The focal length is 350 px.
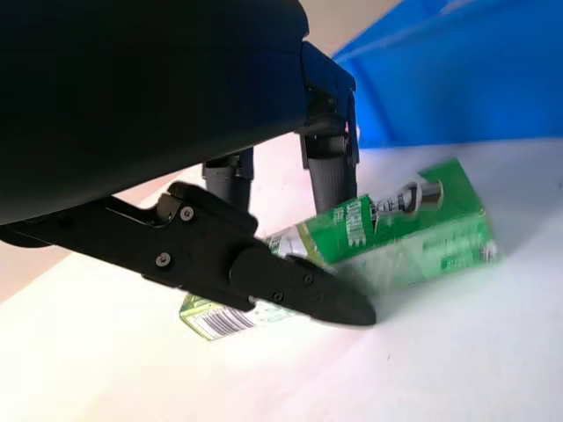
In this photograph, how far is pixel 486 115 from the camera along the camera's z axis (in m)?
0.17

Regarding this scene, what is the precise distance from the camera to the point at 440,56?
167 millimetres

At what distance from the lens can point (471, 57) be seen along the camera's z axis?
157 mm

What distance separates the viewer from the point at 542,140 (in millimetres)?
160

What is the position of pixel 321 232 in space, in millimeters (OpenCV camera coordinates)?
(16, 10, 133)

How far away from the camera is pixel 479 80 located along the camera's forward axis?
0.533 feet

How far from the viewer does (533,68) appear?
143mm

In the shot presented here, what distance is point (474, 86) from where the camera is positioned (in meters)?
0.17

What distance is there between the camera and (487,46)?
14.9 centimetres

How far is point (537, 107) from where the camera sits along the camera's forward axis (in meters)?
0.15

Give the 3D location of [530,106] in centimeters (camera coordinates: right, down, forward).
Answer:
(11.3, -4.6, 15.5)
